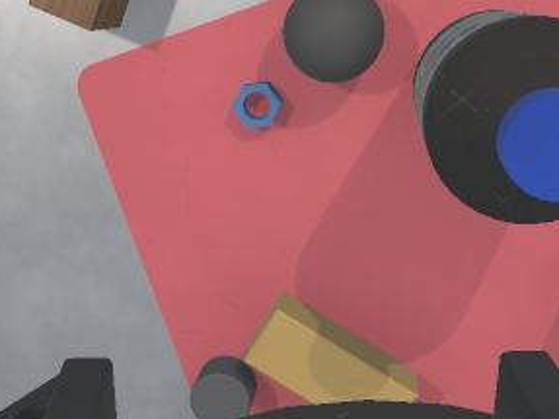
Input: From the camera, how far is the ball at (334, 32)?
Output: 31.9 cm
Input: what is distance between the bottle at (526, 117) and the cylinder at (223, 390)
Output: 22.2 cm
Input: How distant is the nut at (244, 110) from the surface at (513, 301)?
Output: 15.4 cm
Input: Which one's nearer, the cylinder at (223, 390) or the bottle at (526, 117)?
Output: the bottle
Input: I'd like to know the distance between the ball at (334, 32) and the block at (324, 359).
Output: 15.0 cm
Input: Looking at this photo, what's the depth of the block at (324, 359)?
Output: 37.4 cm
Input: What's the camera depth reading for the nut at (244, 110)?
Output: 36.6 cm
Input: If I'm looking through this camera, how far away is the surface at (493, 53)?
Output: 25.1 cm
